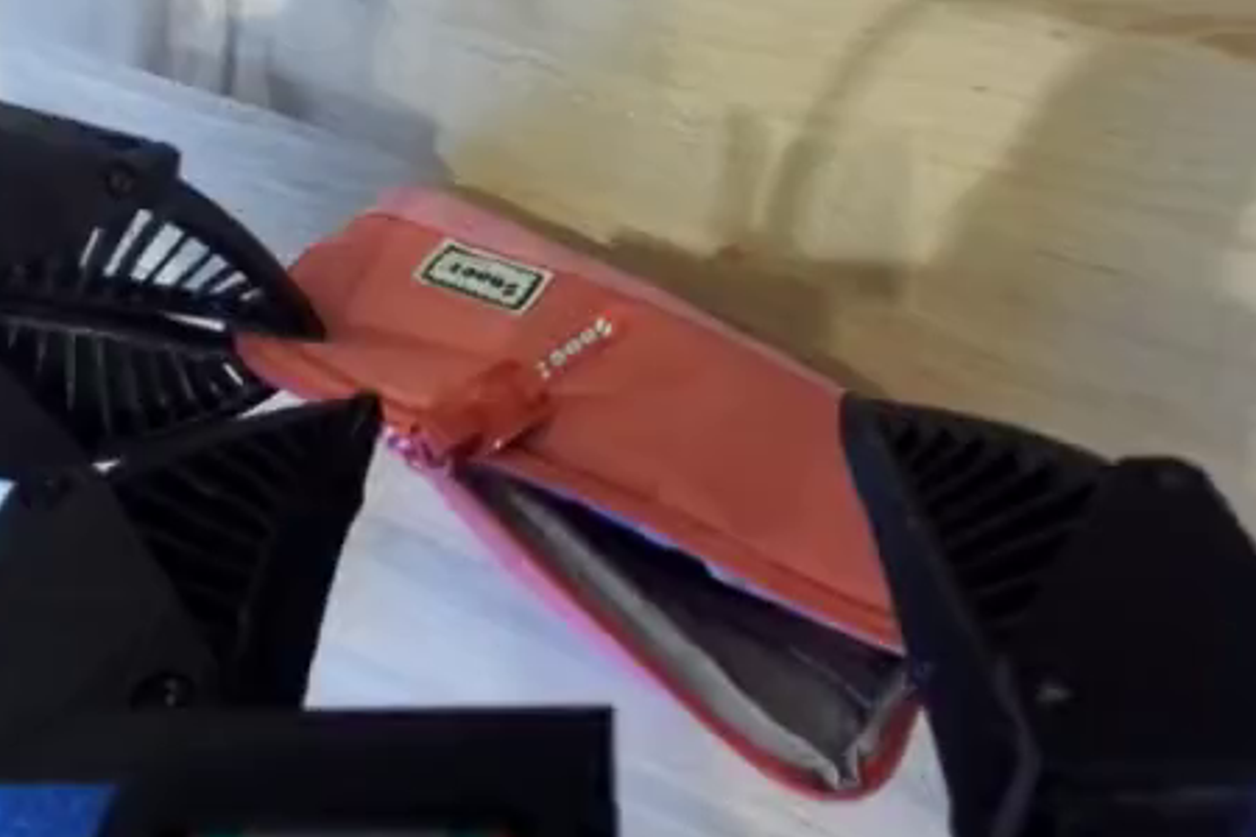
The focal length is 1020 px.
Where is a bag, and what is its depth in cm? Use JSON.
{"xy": [623, 439], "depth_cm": 24.5}
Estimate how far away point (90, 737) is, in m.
0.100
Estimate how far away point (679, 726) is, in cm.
36.3
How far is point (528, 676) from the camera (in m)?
0.381
